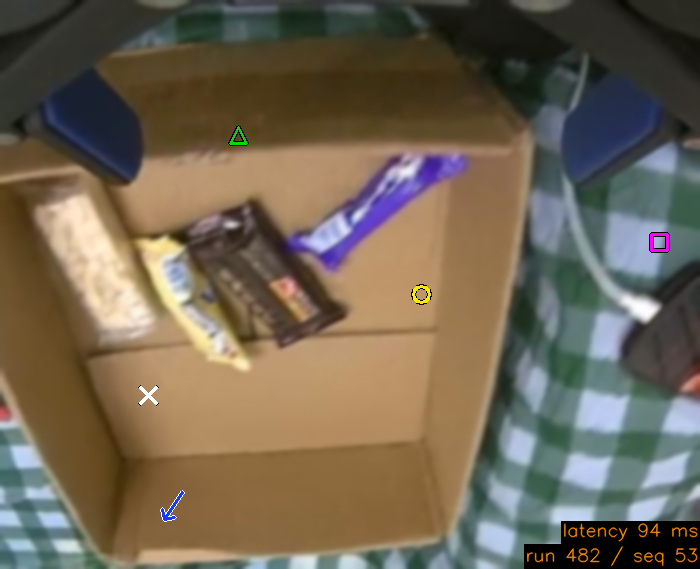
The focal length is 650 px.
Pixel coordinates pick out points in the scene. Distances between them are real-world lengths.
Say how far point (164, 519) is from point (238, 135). 343 mm
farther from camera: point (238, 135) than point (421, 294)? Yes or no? no
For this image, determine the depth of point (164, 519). 478 mm
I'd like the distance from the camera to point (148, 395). 478 mm
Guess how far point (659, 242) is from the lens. 297 mm
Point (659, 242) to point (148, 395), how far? 375 mm
